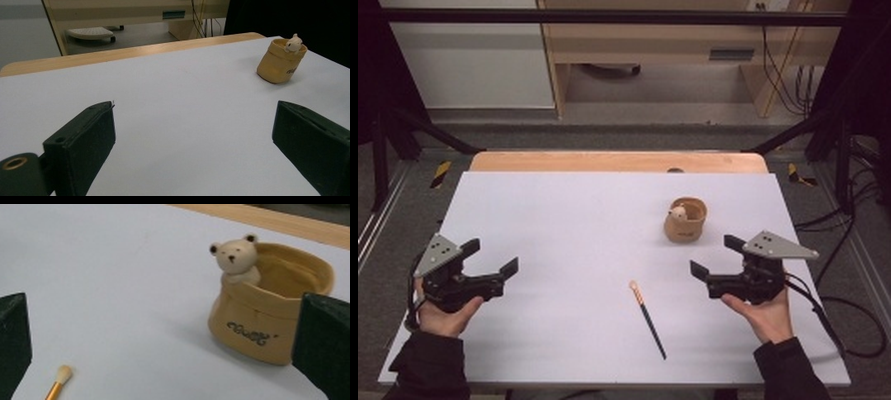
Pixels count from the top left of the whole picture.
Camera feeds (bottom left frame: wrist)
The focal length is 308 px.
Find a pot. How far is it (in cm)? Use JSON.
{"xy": [264, 306], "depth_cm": 21.9}
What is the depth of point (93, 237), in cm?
44.6
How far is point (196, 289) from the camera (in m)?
0.334
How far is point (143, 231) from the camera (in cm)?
44.4
